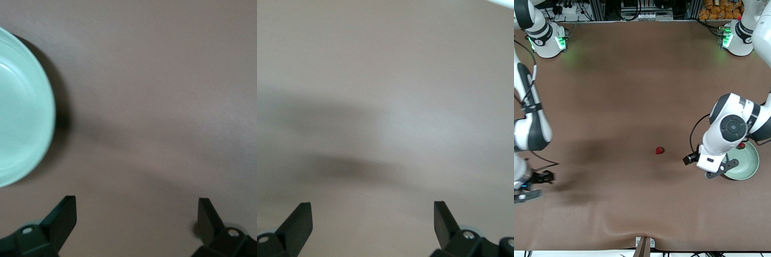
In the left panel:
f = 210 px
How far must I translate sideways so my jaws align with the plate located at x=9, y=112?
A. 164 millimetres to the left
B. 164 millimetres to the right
A.

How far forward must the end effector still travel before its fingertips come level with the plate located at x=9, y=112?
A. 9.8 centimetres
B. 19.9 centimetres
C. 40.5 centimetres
A.

